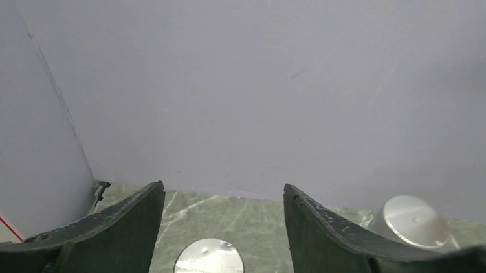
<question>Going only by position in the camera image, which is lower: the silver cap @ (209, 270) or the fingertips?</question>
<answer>the silver cap @ (209, 270)</answer>
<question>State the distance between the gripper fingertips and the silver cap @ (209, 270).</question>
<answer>approximately 1.6 in</answer>
